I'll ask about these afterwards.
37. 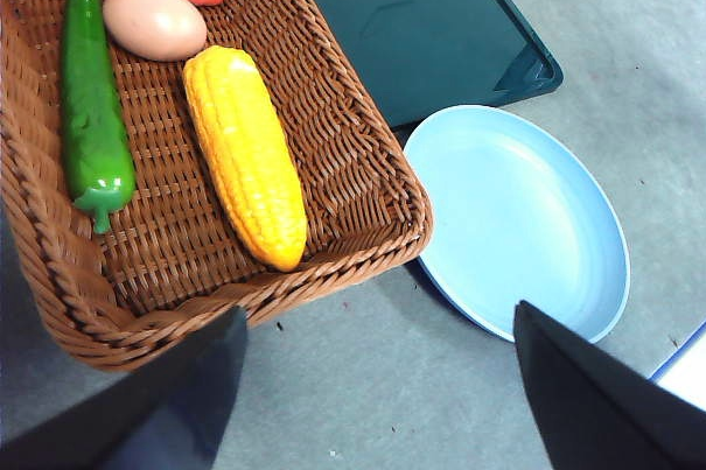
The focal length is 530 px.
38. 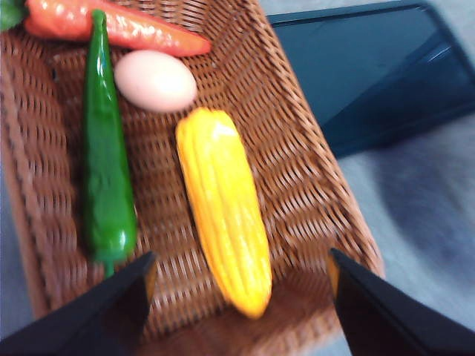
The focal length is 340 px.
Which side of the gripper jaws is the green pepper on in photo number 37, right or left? left
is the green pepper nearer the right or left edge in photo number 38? left
